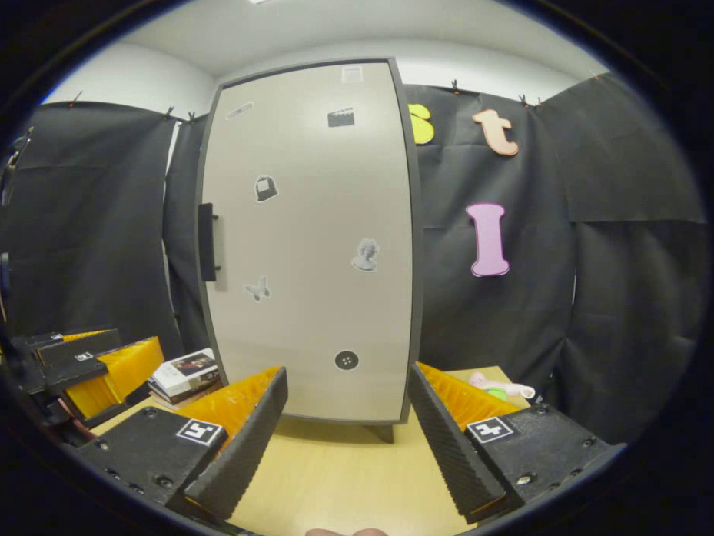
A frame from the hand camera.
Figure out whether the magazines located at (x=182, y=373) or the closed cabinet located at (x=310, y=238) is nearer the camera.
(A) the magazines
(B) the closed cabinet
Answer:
B
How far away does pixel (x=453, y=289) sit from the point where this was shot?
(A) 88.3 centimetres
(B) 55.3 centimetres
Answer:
A
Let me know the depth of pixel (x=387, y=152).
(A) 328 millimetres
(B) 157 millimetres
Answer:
A
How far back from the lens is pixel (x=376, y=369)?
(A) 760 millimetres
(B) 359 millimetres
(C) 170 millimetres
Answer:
B
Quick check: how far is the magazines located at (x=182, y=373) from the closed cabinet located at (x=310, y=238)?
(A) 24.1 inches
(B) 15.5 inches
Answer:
A
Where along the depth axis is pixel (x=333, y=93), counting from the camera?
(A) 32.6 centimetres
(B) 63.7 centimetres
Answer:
A
